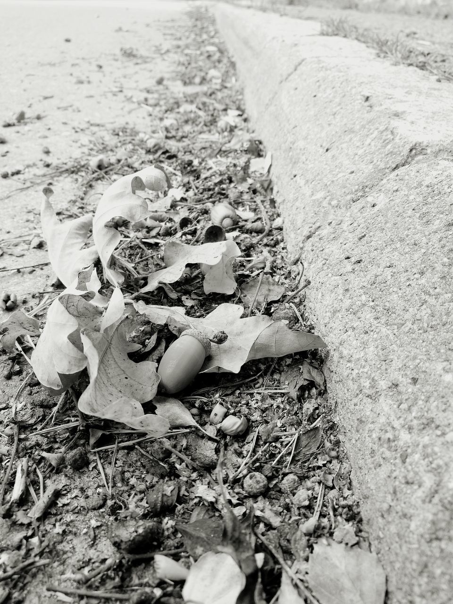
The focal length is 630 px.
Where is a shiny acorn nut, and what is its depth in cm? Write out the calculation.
Pixel: (183, 360)
Edge pixels: (163, 390), (201, 332)
Apparent size = √((201 − 163)² + (390 − 332)²) = 69 px
Real size ≈ 2.8 cm
Distance from the camera = focal length × real size ÷ apparent size = 630 × 2.8 ÷ 69 = 25.6 cm
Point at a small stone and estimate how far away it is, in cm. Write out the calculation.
Pixel: (136, 535)
Edge pixels: (107, 534), (163, 536)
Apparent size = √((163 − 107)² + (536 − 534)²) = 56 px
Real size ≈ 1.9 cm
Distance from the camera = focal length × real size ÷ apparent size = 630 × 1.9 ÷ 56 = 21.4 cm
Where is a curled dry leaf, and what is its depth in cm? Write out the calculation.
Pixel: (237, 334)
Edge pixels: (136, 308), (322, 347)
Apparent size = √((322 − 136)² + (347 − 308)²) = 190 px
Real size ≈ 8.1 cm
Distance from the camera = focal length × real size ÷ apparent size = 630 × 8.1 ÷ 190 = 26.9 cm
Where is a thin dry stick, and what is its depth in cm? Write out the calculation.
Pixel: (88, 593)
Edge pixels: (46, 588), (130, 599)
Apparent size = √((130 − 46)² + (599 − 588)²) = 85 px
Real size ≈ 2.7 cm
Distance from the camera = focal length × real size ÷ apparent size = 630 × 2.7 ÷ 85 = 20.0 cm
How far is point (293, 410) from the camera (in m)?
0.26
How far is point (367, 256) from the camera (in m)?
0.27
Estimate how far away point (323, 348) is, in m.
0.26
